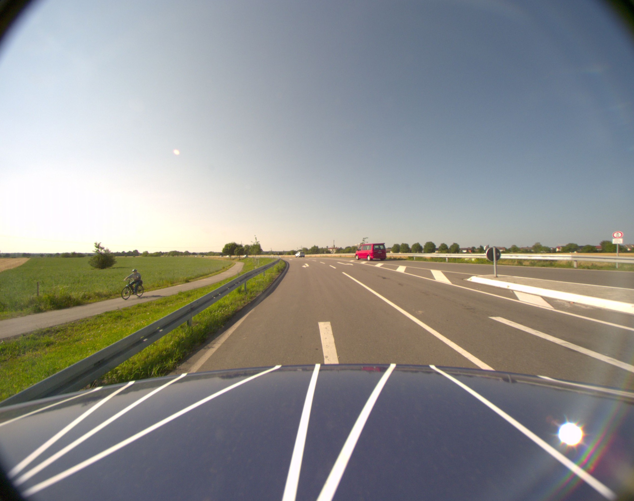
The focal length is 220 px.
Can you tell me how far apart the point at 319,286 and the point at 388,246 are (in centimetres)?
1606

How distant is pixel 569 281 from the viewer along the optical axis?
8.86 m

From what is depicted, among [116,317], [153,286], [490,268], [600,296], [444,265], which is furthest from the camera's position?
[153,286]

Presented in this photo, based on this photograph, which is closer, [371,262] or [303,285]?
[303,285]

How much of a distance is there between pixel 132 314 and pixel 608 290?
56.6 feet

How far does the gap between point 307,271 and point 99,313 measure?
37.1ft

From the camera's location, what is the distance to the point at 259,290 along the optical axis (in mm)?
8989

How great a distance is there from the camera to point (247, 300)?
7.76m

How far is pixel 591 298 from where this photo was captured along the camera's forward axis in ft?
18.9

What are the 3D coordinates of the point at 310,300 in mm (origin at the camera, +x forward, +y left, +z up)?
(7476, 254, -1581)

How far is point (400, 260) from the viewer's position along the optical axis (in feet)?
80.9

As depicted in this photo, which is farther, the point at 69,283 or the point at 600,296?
the point at 69,283

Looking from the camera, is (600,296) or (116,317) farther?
(116,317)

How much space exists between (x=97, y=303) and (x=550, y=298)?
1947cm

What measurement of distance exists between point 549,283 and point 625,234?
19881 millimetres

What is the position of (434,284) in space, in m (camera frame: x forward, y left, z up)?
(9.53, -4.99, -1.34)

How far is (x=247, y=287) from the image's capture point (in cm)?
978

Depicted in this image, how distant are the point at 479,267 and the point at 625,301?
10.1 meters

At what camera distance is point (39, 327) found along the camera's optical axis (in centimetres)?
745

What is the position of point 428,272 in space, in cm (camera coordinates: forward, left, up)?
(1337, -659, -119)

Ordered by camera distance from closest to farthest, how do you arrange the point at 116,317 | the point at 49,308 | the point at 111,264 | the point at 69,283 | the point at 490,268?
the point at 116,317
the point at 49,308
the point at 490,268
the point at 69,283
the point at 111,264

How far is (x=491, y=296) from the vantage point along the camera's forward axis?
7.04 m

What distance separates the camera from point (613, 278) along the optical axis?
920 centimetres
